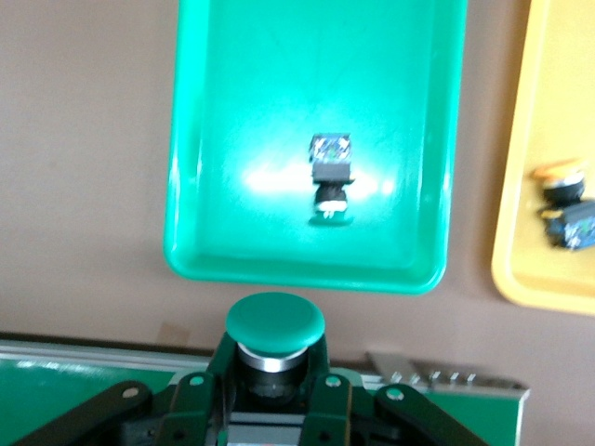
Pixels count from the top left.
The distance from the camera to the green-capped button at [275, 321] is 5 in.
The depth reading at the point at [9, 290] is 14 in.
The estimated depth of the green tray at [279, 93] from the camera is 13 in.
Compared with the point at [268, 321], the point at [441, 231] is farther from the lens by 8 in.
